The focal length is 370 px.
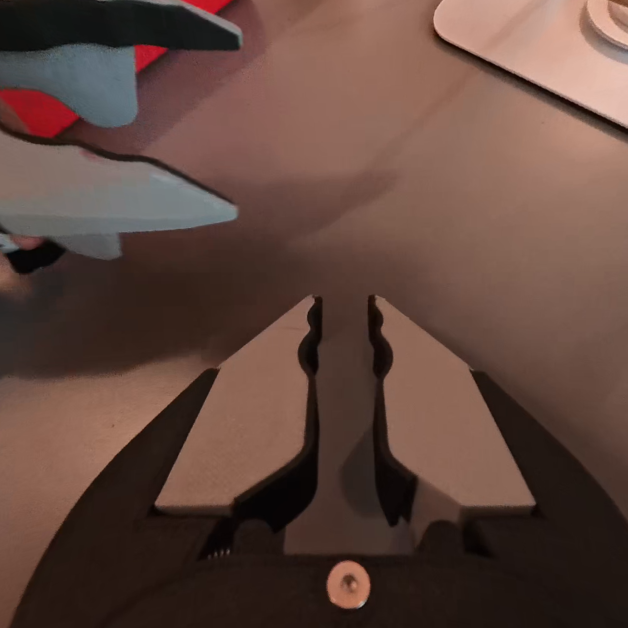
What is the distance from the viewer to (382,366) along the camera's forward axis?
0.363 ft

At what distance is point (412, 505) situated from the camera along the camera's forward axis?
67 mm

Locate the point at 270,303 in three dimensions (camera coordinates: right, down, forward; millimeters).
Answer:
(-20, -5, 187)

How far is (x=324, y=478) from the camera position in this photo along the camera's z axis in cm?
14.7

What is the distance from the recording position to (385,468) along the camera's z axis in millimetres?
70

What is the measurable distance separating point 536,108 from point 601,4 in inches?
3.06

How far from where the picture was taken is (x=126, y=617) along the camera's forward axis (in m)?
0.047

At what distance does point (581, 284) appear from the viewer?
0.500 feet

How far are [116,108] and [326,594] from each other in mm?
196

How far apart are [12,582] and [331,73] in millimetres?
314

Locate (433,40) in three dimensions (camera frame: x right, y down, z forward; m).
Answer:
(0.078, -0.173, 0.237)

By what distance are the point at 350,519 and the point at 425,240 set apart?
131mm

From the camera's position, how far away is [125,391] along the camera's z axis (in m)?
0.186

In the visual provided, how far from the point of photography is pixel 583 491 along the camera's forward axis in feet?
0.198

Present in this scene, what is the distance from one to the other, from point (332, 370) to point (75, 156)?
0.115 m

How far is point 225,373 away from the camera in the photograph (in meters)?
0.095

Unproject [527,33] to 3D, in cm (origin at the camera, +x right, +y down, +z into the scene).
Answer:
(12.8, -16.5, 21.6)

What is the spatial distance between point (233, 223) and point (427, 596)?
0.199 metres
